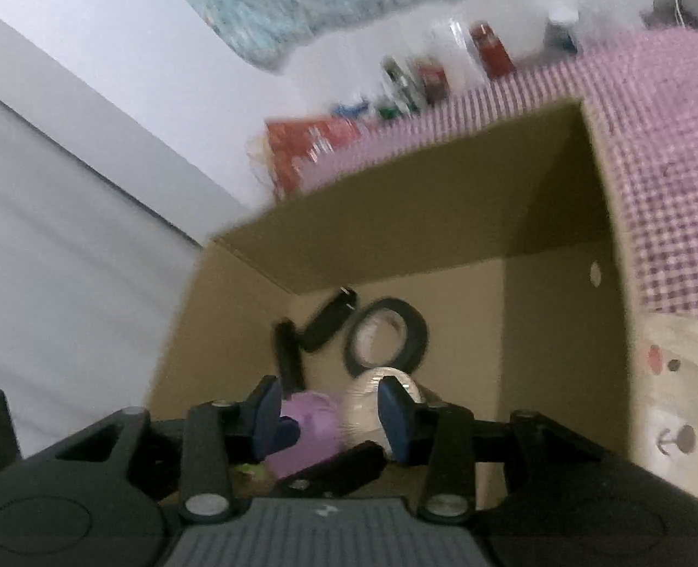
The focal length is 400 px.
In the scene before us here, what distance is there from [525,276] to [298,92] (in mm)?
1424

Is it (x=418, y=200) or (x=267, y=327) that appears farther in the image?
(x=267, y=327)

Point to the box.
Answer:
(430, 219)

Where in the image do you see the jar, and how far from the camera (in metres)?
[364, 401], 0.249 metres

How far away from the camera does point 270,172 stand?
116.5cm

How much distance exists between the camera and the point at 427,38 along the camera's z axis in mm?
1146

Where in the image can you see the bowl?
(310, 431)

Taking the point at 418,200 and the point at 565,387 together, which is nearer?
the point at 565,387

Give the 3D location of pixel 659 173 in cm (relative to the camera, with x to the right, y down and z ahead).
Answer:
(22.7, -8.2, 22.4)

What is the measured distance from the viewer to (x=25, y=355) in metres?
0.856

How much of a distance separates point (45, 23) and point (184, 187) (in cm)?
66.2

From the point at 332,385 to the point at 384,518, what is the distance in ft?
0.908

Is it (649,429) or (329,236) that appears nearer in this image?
(649,429)

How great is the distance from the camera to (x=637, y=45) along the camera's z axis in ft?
0.904

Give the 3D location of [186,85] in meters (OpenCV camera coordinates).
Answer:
(-0.477, -0.596, 1.041)

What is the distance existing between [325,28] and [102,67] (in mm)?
723

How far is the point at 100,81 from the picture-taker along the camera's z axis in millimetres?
803

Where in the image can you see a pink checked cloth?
[676,173]

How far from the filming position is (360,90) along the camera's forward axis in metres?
1.379

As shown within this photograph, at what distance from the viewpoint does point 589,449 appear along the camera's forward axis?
0.067 m

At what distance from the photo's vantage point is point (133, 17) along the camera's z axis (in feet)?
2.973
